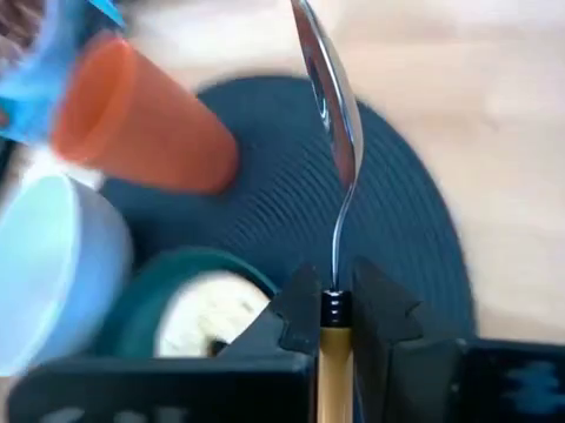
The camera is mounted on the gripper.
1. Straight-line distance, the spot at pixel (60, 279) to the spot at pixel (459, 173)?
Options: 6.3 in | 13.8 in
13.8 in
2. Estimate, in the real 3D scene, the distance from the spot at pixel (181, 69) to the spot at pixel (247, 402).
Options: 8.7 in | 14.9 in | 5.0 in | 2.9 in
14.9 in
3. Tell me the distance from the viewpoint to the spot at pixel (247, 402).
Options: 2.0 in | 2.9 in | 4.2 in | 1.4 in
1.4 in
4. Which object lies further away from the lens, the spot at pixel (558, 263) or the spot at pixel (263, 139)?
Options: the spot at pixel (263, 139) | the spot at pixel (558, 263)
the spot at pixel (263, 139)
5. Range to the spot at pixel (60, 279)?
Options: 6.8 in | 14.1 in
14.1 in
